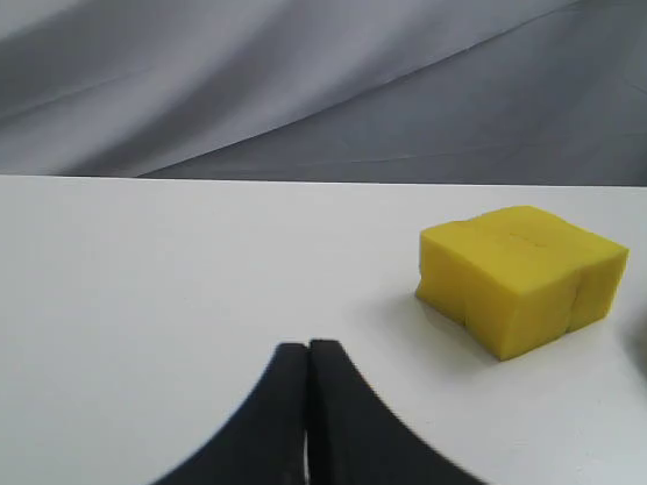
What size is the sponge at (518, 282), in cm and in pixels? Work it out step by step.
Actual size: about 15.2 cm
Edge pixels: (421, 239), (599, 319)
Size in pixels = sqrt((599 - 421)^2 + (319 - 239)^2) = 195 px
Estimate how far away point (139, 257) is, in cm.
52.4
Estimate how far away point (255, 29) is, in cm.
108.2
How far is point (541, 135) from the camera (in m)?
1.27
